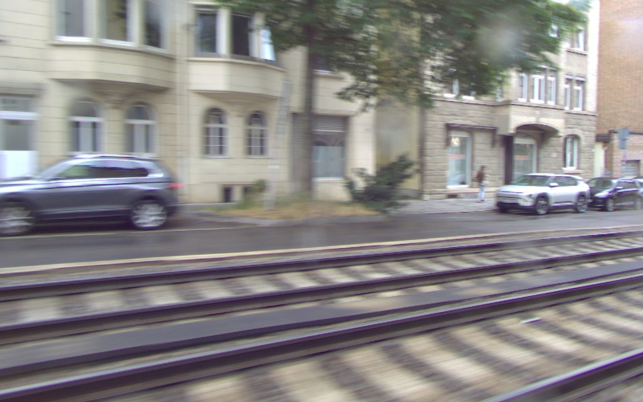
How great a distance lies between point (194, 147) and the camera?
15.8m

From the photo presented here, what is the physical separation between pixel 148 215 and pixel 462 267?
23.2ft

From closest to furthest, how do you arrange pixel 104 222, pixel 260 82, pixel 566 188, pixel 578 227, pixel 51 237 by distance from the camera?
pixel 51 237 < pixel 104 222 < pixel 578 227 < pixel 260 82 < pixel 566 188

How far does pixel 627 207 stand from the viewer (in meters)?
21.3

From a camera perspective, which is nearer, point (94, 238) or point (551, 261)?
point (551, 261)

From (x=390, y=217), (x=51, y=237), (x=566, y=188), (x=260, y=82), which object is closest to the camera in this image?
(x=51, y=237)

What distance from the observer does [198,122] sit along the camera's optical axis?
15844mm

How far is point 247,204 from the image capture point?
42.6 ft

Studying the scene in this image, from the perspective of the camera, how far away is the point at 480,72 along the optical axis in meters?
13.9

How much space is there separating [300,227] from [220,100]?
6.06 metres

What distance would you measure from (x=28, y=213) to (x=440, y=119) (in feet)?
57.6

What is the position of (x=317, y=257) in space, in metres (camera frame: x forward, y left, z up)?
(7.61, 0.08, -0.87)

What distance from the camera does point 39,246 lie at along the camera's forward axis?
943 centimetres

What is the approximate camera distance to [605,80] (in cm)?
3471

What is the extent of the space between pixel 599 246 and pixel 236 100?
37.9 ft

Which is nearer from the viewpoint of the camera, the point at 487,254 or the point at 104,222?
the point at 487,254

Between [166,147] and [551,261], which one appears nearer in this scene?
[551,261]

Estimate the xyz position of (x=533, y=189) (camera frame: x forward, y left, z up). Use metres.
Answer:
(18.32, -8.11, 0.43)

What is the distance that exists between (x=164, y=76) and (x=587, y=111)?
2516 centimetres

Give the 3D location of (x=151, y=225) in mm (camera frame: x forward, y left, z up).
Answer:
(10820, 3972, -534)

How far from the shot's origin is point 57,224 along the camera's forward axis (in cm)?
1061

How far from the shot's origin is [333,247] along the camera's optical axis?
8.55m

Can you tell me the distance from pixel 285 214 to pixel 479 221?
19.1 ft
